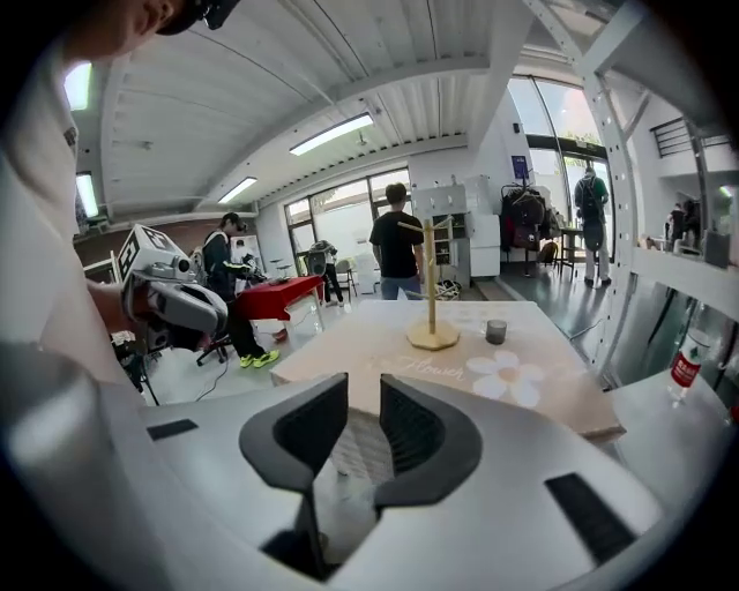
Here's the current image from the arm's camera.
In this photo, of the mug tree at (433,290) and the point at (224,187), the more distant one is the point at (224,187).
The z-distance from the camera to the point at (449,320) is 0.57 metres.
The point at (353,329) appears at a camera distance of 0.62 metres.
In this photo, of the point at (456,176) and the point at (310,212), the more distant one is the point at (310,212).
In this image, the depth of the point at (251,227) is roughly 4.50 metres.
The estimated depth of the point at (516,260) from the camera is 2.64 metres.
Between the mug tree at (433,290) and the point at (310,212), the distance is 4.71 metres.
The vector from the point at (251,227) to the point at (224,187) has a length of 1.80 metres.
